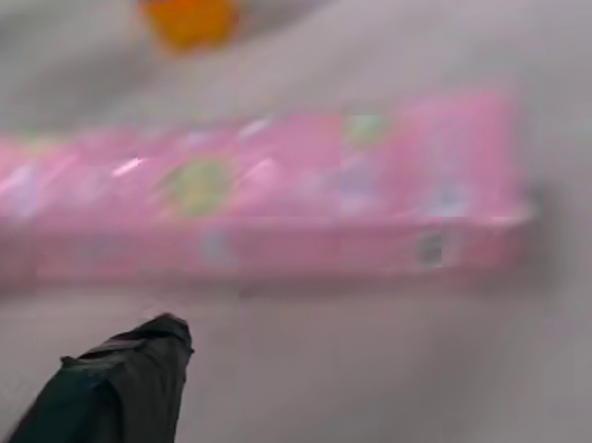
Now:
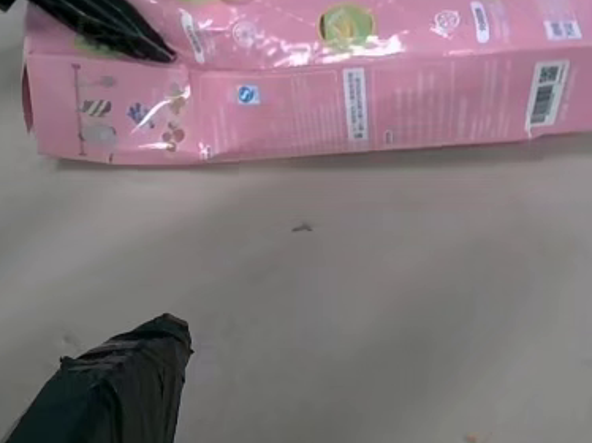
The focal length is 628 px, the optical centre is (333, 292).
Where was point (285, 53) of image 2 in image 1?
moved
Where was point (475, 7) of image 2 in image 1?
moved
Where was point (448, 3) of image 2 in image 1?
moved
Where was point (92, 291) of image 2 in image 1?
[33, 372]
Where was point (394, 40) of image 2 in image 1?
moved
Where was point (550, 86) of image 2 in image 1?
moved
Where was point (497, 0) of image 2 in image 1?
moved
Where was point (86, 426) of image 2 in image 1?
on the gripper
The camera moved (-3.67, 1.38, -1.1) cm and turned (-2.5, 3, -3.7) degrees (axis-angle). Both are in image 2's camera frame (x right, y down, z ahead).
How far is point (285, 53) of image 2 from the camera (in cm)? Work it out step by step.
Match in image 1: it moved, so can't triangulate
Depth ~ 26.5 cm
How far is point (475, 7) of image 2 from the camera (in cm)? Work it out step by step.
Match in image 1: it moved, so can't triangulate
Depth ~ 26.7 cm
